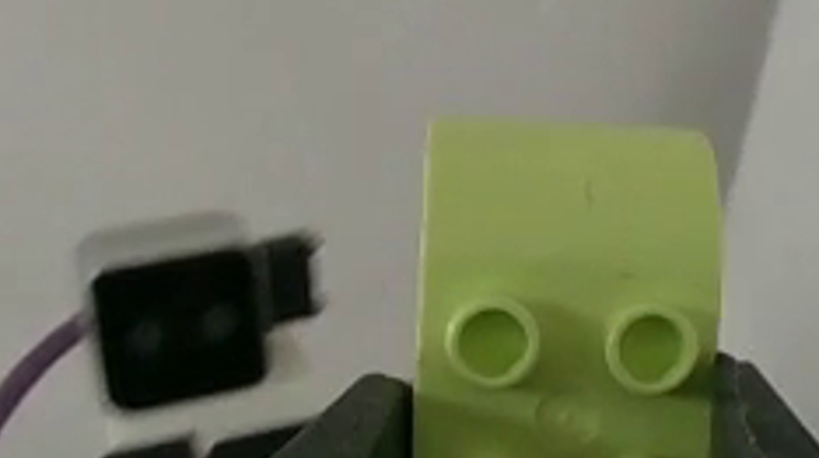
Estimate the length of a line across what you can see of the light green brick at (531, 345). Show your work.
Real span ≈ 3.0 cm
Edges: (419, 341), (716, 354)
Span in pixels = √((716 − 419)² + (354 − 341)²) = 297 px
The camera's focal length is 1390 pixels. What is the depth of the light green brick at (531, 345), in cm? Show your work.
Distance = focal length × real span / span in pixels = 1390 × 3.0 / 297 = 14.0 cm
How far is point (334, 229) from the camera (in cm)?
73.1
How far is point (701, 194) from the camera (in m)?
0.149
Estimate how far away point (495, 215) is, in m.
0.146
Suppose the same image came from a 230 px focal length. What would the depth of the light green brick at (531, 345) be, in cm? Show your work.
Distance = focal length × real span / span in pixels = 230 × 3.0 / 297 = 2.3 cm
